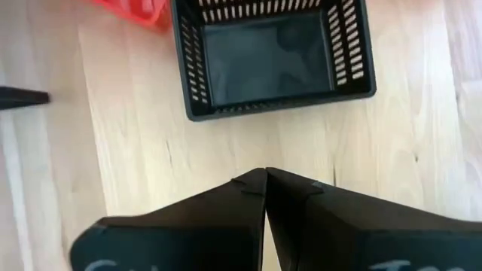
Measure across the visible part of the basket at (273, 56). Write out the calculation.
True size ≈ 15.4 cm
Edge pixels: (178, 61), (368, 35)
Size in the image = √((368 − 178)² + (61 − 35)²) = 192 px
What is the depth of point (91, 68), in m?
0.25
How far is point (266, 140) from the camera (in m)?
0.25
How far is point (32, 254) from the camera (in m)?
0.25
